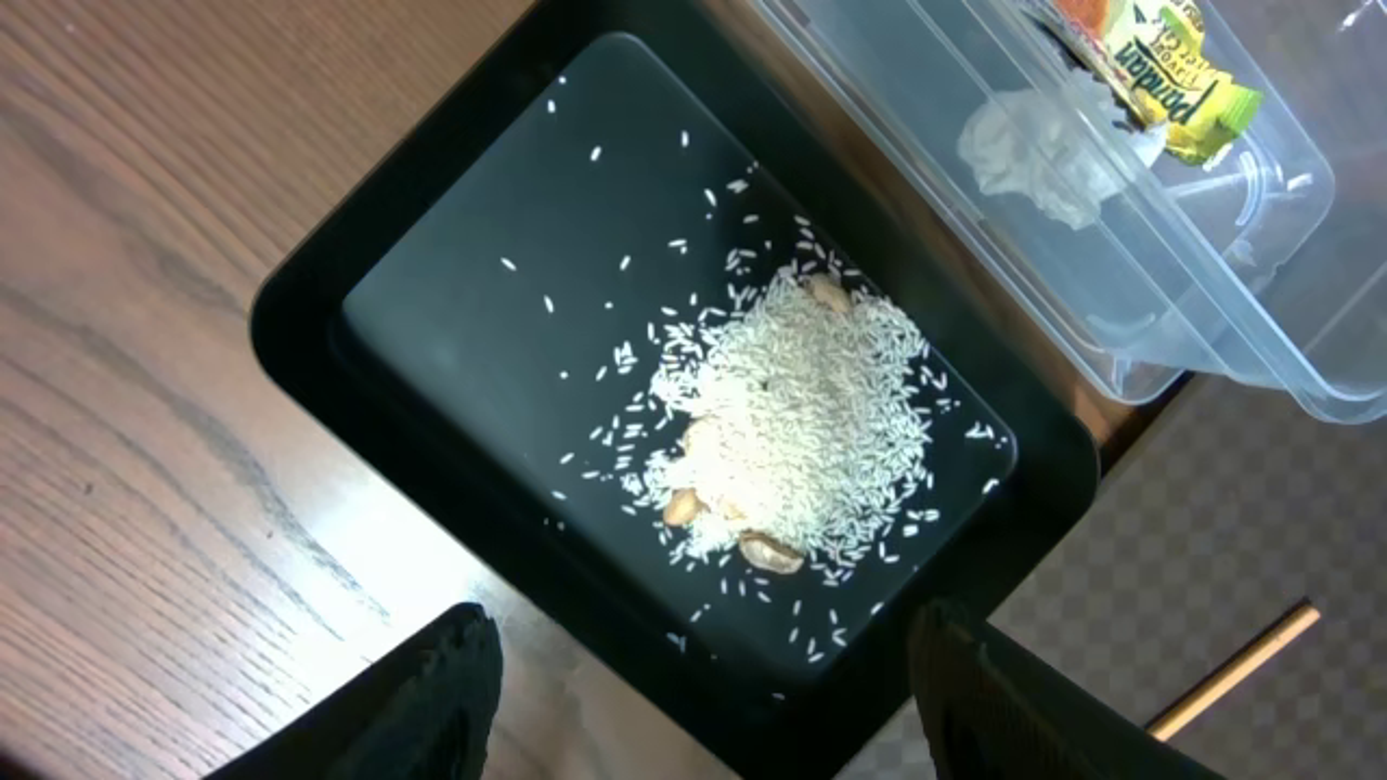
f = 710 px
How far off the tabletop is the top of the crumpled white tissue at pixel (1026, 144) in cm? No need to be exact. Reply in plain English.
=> The top of the crumpled white tissue at pixel (1026, 144) is 9 centimeters above the tabletop.
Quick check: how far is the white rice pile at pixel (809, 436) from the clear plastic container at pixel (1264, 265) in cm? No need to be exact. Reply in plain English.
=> Measured point to point, the white rice pile at pixel (809, 436) and the clear plastic container at pixel (1264, 265) are 22 centimeters apart.
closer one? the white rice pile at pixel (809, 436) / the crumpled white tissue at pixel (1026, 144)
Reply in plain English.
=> Of the white rice pile at pixel (809, 436) and the crumpled white tissue at pixel (1026, 144), the one in front from the camera's view is the crumpled white tissue.
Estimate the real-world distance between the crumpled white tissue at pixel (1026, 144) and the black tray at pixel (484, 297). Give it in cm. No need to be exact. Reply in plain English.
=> A string stretched from the crumpled white tissue at pixel (1026, 144) to the black tray at pixel (484, 297) would measure 20 centimeters.
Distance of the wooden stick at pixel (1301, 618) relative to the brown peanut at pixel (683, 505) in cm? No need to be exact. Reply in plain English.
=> In the real scene, the brown peanut at pixel (683, 505) and the wooden stick at pixel (1301, 618) are separated by 30 centimeters, point to point.
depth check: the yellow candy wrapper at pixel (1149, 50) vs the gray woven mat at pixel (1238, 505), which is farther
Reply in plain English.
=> Checking the yellow candy wrapper at pixel (1149, 50) against the gray woven mat at pixel (1238, 505), the farther from the camera turns out to be the gray woven mat.
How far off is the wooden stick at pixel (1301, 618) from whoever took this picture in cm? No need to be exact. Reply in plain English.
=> The wooden stick at pixel (1301, 618) lies at roughly 33 centimeters from the camera.
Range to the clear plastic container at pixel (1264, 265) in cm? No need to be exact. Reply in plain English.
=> The z-distance from the camera to the clear plastic container at pixel (1264, 265) is 31 centimeters.
